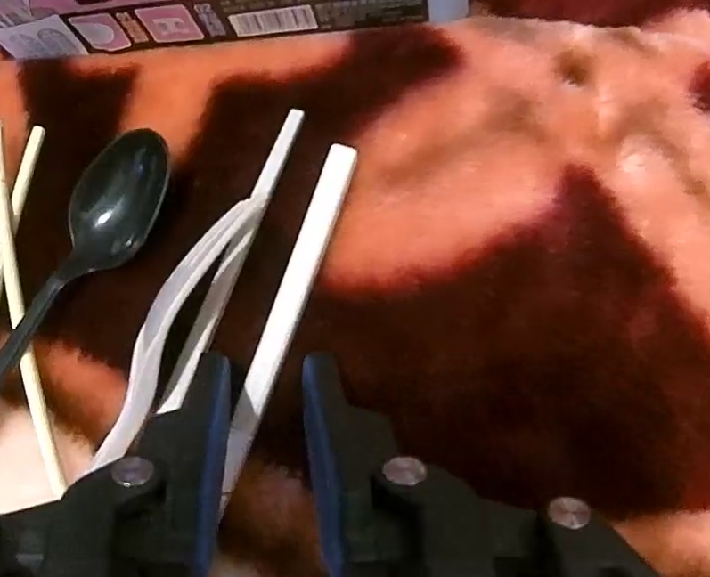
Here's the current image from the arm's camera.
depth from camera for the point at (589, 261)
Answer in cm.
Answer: about 12.2 centimetres
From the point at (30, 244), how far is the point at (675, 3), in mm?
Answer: about 233 millimetres
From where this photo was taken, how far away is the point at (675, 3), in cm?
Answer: about 15.1 centimetres
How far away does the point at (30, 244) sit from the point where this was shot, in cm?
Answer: about 14.6 centimetres
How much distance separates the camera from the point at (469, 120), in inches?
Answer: about 5.3 inches
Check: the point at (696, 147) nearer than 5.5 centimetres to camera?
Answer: no
